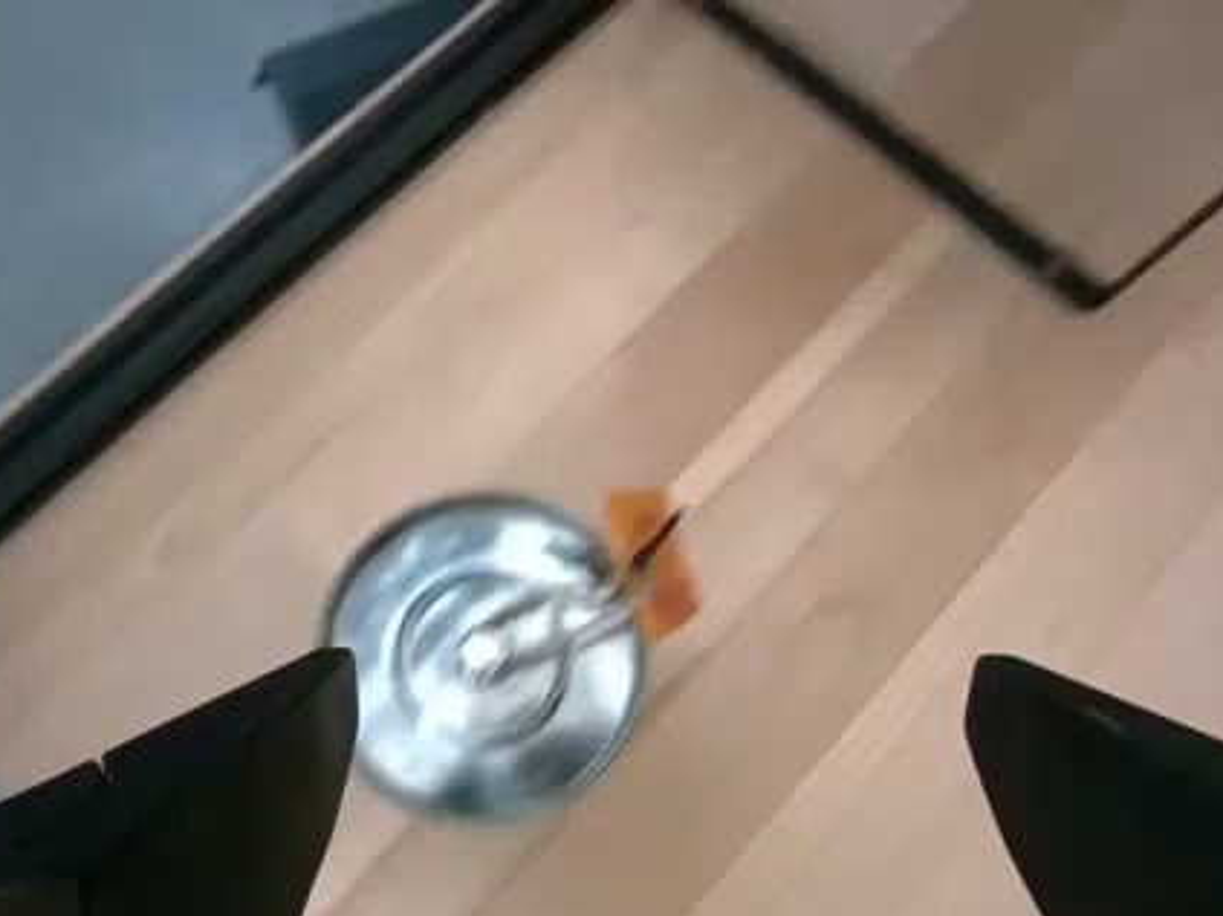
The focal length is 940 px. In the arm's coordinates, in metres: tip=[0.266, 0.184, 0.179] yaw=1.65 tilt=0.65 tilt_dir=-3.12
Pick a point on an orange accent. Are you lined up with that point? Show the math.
Orange accent: at (669, 590)
Where the gripper would land if lowered straight down: (599, 751)
Error right in the picture ≈ 0.017 m
Error up in the picture ≈ 0.037 m
Picture right, in the arm's axes = (cos(yaw), sin(yaw)) = (cos(1.65), sin(1.65)) = (-0.079, 0.997)
Picture up, in the arm's axes = (-sin(yaw), cos(yaw)) = (-0.997, -0.079)
Move = error right * picture right + error up * picture up = 0.017 * (-0.079, 0.997) + 0.037 * (-0.997, -0.079) = (-0.038, 0.014) m
New position = tip + move = (0.266, 0.184) + (-0.038, 0.014) = (0.228, 0.198) m
Length of the move = sqrt((-0.038)^2 + 0.014^2) = 0.040 m
Lined up (within 0.02 m)? 0.040 >= 0.02, so no
